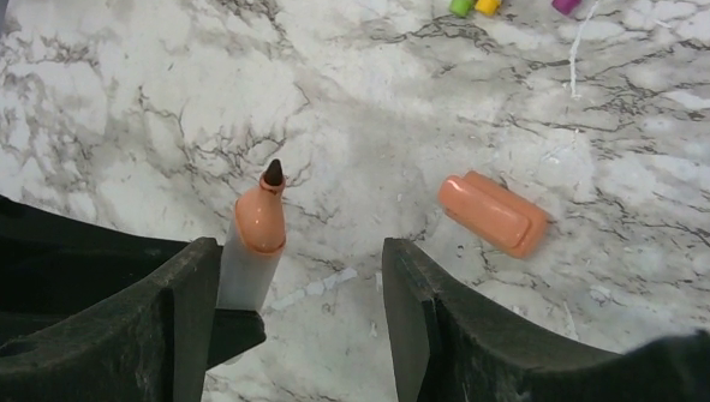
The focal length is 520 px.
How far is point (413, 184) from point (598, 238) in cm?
8.6

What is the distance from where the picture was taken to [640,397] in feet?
0.130

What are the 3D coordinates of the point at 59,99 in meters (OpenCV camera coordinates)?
(-0.258, -0.089, 0.436)

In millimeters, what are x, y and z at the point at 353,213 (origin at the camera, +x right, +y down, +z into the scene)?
(-1, 6, 279)

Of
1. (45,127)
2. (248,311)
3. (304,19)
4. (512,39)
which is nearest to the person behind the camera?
(248,311)

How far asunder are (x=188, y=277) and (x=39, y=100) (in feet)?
1.441

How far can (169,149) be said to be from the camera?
0.358 metres

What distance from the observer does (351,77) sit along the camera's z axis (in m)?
0.282

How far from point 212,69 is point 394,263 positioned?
25.4 centimetres

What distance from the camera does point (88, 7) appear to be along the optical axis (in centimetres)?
41.8

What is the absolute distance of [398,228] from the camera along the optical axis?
266mm

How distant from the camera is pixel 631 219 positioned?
0.213 metres

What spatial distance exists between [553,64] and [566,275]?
0.091 meters

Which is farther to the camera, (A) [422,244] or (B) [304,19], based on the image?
(B) [304,19]

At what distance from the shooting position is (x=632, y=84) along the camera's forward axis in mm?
213

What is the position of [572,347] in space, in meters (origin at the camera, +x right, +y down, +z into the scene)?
(0.030, 0.020, 0.075)

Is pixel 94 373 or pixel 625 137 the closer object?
pixel 94 373

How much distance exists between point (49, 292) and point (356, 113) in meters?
0.171

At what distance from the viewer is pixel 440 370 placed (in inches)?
3.42

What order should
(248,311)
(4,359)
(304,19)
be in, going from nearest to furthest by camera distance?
(4,359) < (248,311) < (304,19)

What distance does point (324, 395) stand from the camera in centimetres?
28.7

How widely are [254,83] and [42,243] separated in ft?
0.630
